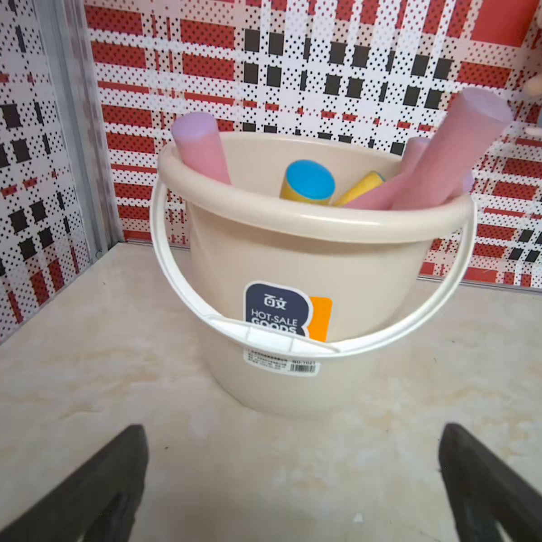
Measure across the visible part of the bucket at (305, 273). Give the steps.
Physical span: about 18.6 cm
Edges: (156, 254), (447, 300)
Span in pixels = sqrt((447 - 156)^2 + (300 - 254)^2) = 295 px
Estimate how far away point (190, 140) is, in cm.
16.3
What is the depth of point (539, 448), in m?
0.262
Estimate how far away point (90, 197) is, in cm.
43.8
